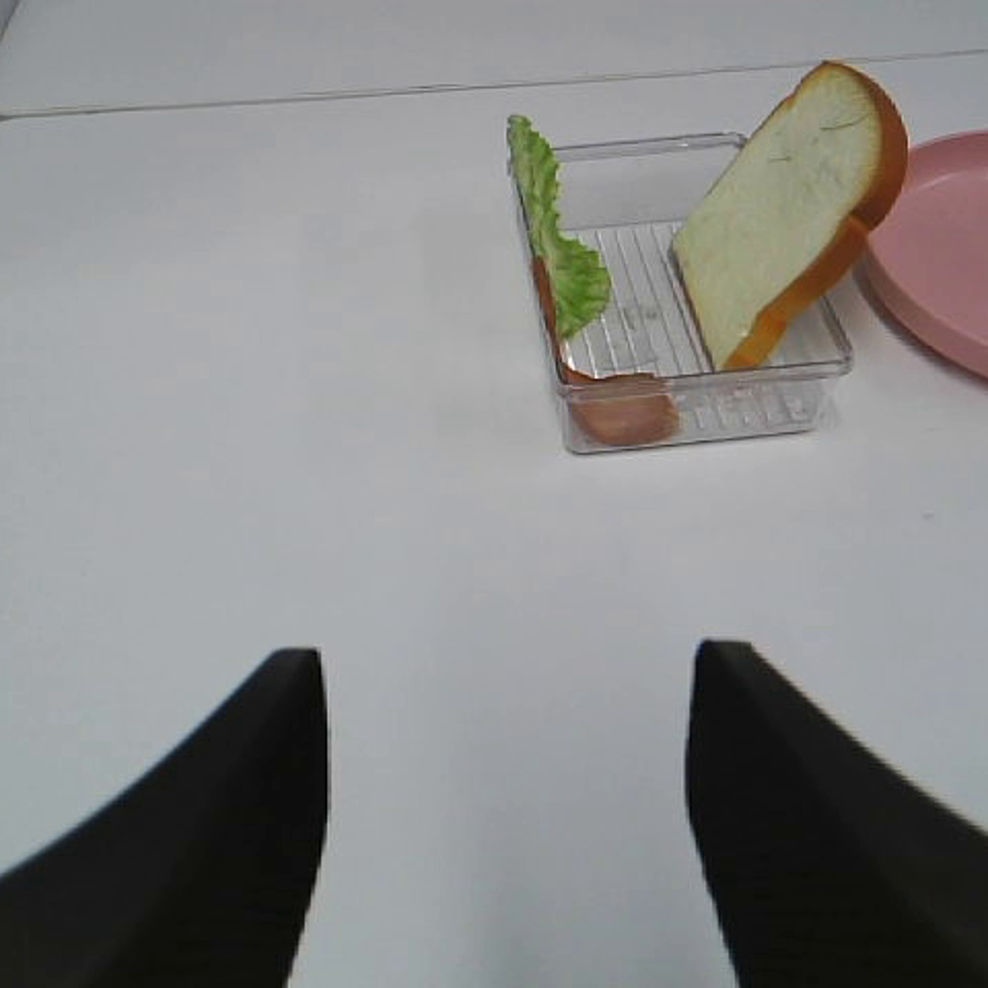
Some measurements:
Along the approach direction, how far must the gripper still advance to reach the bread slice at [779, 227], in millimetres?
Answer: 386 millimetres.
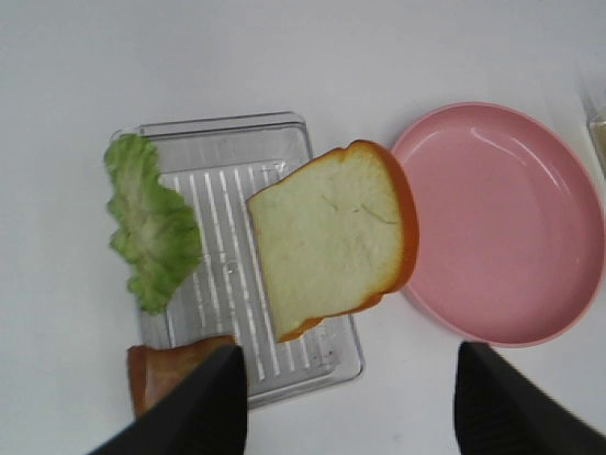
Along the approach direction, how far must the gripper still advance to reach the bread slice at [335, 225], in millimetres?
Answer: 221 millimetres.
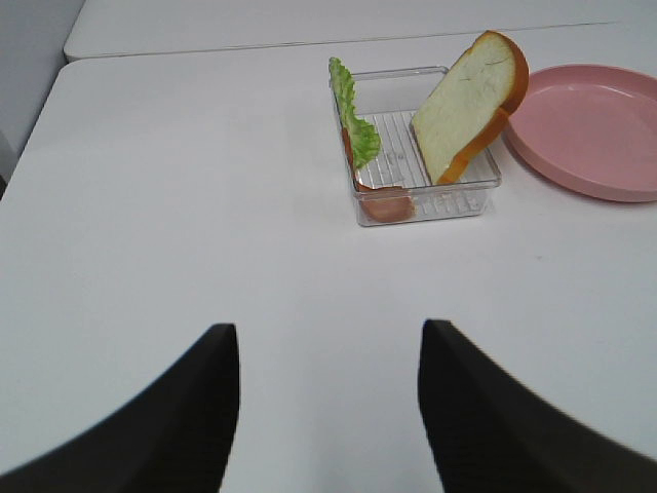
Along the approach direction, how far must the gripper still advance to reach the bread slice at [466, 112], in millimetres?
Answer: 383 millimetres.
